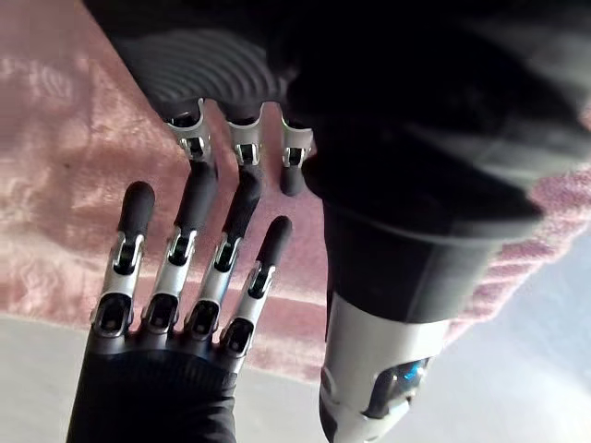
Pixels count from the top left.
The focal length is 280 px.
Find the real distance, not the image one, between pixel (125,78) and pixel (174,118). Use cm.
My estimate is 7.1 centimetres.

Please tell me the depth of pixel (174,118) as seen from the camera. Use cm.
It's 11.5 centimetres away.

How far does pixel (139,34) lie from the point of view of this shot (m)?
0.074 metres.

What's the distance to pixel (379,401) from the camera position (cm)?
Looks like 8.7 centimetres.

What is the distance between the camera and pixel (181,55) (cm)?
Its depth is about 7.8 centimetres.

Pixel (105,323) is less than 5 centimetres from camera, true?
no

